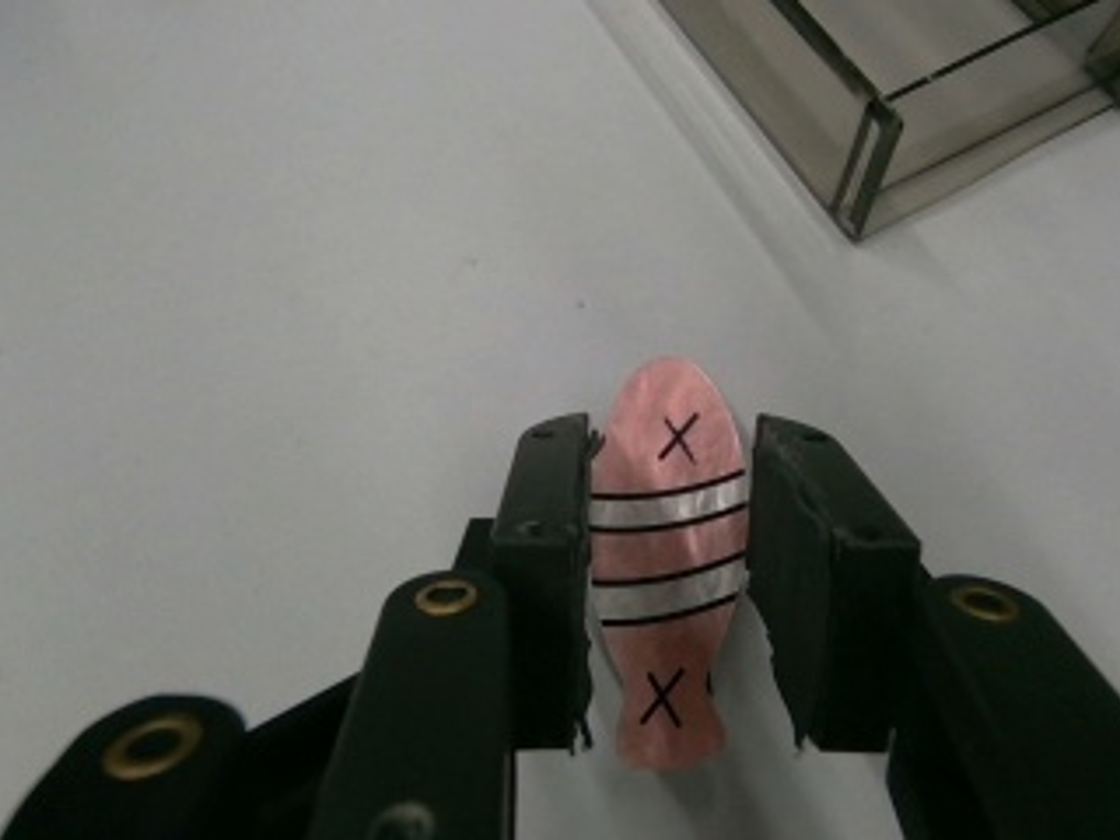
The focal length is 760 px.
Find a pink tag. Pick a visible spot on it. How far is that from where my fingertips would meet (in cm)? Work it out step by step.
Where the fingertips would meet: pixel (653, 463), depth ≈ 11.2 cm
Pink tag: pixel (670, 481), depth ≈ 9.3 cm
Ahead = object depth − fingertip depth = 9.3 − 11.2 = -1.9 cm
Right of the fingertips ≈ 0.1 cm
Down from the fingertips ≈ 0.1 cm
Total distance = √(ahead² + right² + down²) = √((-1.9)² + 0.1² + 0.1²) = 1.9 cm
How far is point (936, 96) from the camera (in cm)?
11.9
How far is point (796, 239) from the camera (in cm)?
14.1
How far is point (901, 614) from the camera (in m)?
0.068
